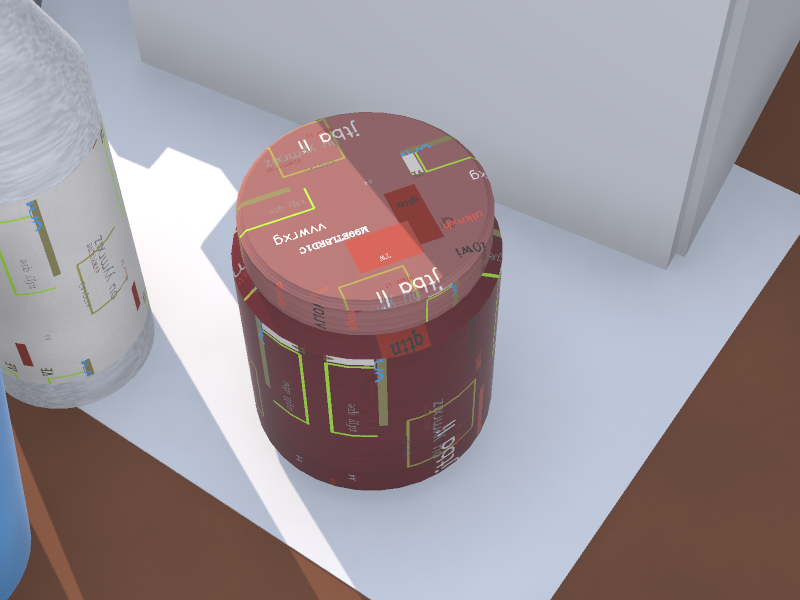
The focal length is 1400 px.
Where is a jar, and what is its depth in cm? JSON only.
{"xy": [368, 297], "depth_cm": 36.1}
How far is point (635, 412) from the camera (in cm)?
45.5
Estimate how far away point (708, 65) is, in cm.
41.1
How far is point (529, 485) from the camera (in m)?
0.44
